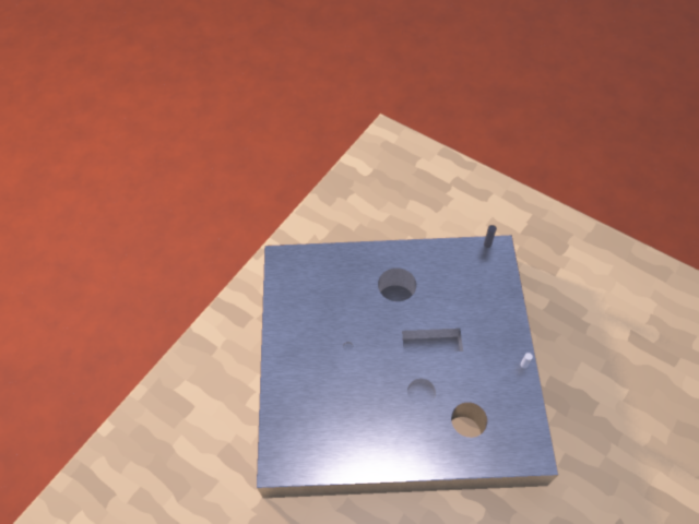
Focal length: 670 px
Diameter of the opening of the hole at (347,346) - 0.3 inches
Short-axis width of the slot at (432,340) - 0.8 inches
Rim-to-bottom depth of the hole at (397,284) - 1.2 inches
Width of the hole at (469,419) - 1.0 inches
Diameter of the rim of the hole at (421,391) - 0.8 inches
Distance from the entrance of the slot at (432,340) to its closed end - 0.6 inches
